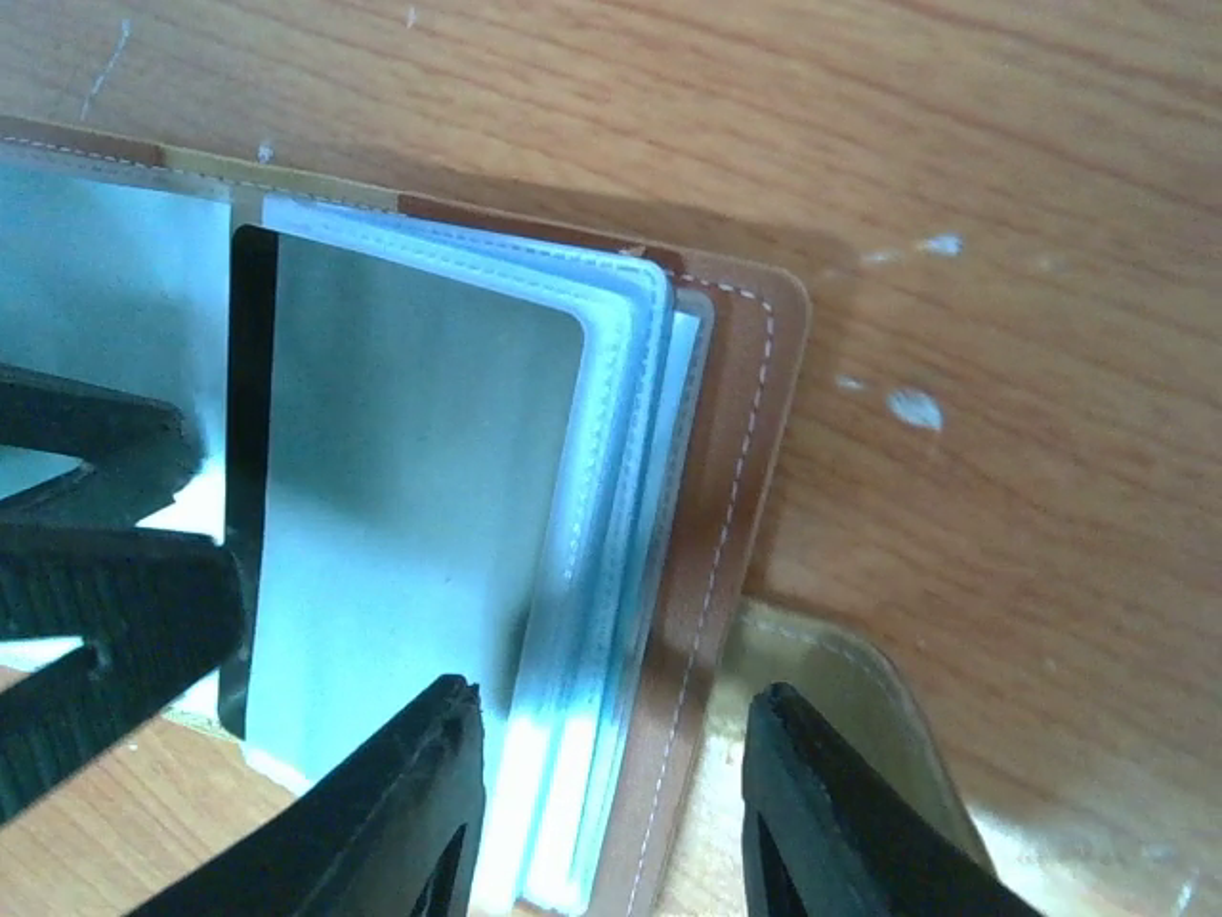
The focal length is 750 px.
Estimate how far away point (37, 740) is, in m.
0.076
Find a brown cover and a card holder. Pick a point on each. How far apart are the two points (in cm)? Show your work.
Brown cover: at (760, 304), depth ≈ 8.8 cm
Card holder: at (690, 344), depth ≈ 9.0 cm
Difference across the image ≈ 0.9 cm
Depth difference = 9.0 - 8.8 = 0.2 cm
Distance = √(difference across the image² + depth difference²) = √(0.9² + 0.2²) = 0.9 cm
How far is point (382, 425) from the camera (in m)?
0.103
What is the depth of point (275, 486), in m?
0.112
